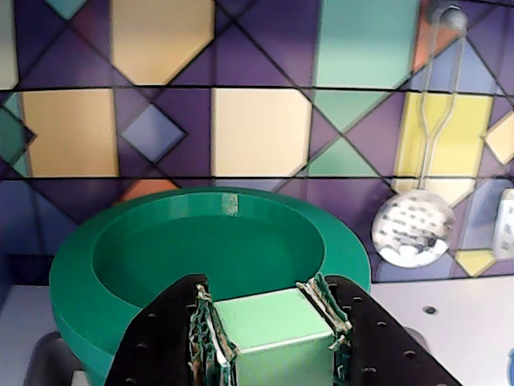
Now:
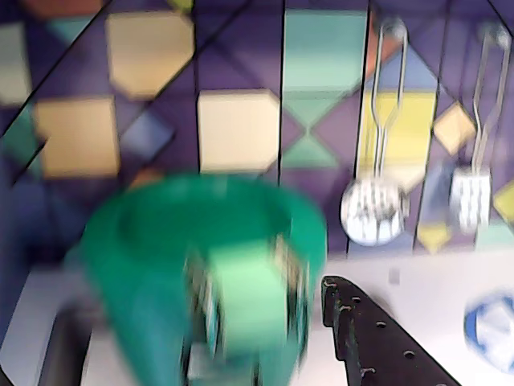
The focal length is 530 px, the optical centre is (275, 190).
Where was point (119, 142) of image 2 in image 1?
[117, 141]
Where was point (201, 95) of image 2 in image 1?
[218, 88]
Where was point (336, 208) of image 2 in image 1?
[368, 224]
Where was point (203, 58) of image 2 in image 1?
[223, 43]
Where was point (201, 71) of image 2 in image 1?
[219, 59]
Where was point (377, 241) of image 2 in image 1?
[415, 263]
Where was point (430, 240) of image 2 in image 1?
[473, 264]
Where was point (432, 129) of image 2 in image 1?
[485, 138]
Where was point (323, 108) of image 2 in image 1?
[361, 109]
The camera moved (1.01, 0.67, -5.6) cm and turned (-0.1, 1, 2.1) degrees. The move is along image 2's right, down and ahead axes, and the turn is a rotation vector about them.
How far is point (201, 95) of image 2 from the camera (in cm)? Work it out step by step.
Match in image 1: (218, 88)
Lens distortion: small
Without the rotation = (218, 88) rotated by (0.1, -1, -2.1) degrees = (205, 89)
Shift in y = 89 - 95 = -6 px, too small to triangulate
Depth by eye ≈ 34.4 cm
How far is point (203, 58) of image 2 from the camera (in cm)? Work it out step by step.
Match in image 1: (223, 43)
Lens distortion: small
Without the rotation = (223, 43) rotated by (0.1, -1, -2.1) degrees = (208, 44)
Shift in y = 44 - 58 = -14 px
Pixels from centre = 44 - 190 = -146 px
Depth = (focal length × move down - pixels from centre × move ahead) / shift = (530 × 0.67 - (-146) × (-5.6)) / (-14) = (355.1 - 817.6) / (-14) = -462.5 / (-14) = 33.0 cm
